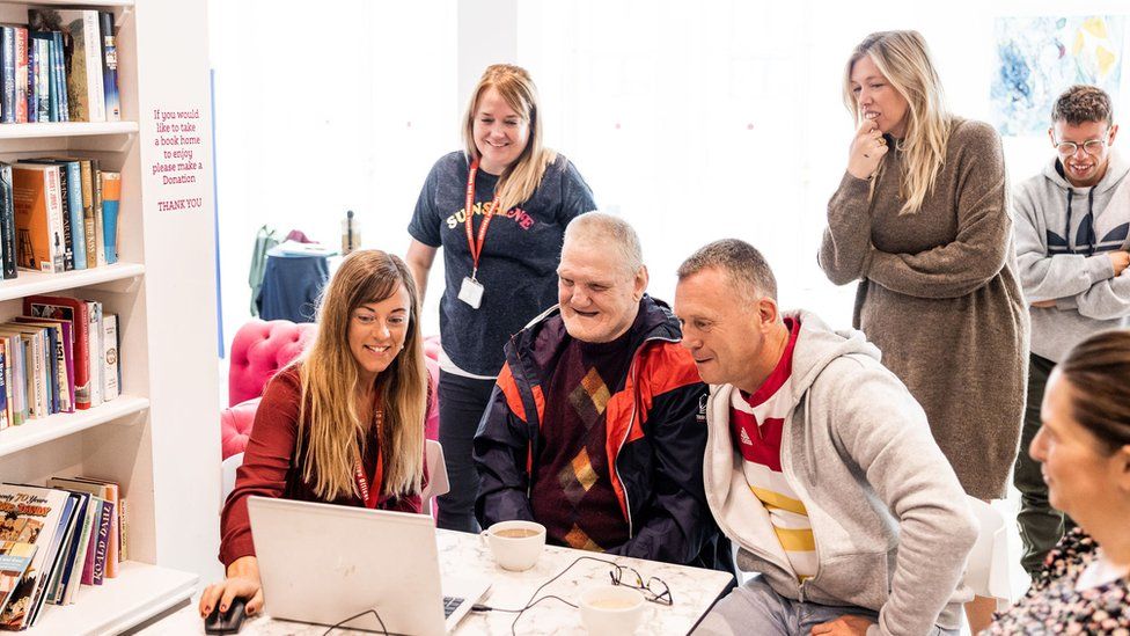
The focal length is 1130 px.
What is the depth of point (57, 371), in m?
2.754
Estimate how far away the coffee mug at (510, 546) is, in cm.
212.1
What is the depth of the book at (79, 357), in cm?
279.7
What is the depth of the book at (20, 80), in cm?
258.0
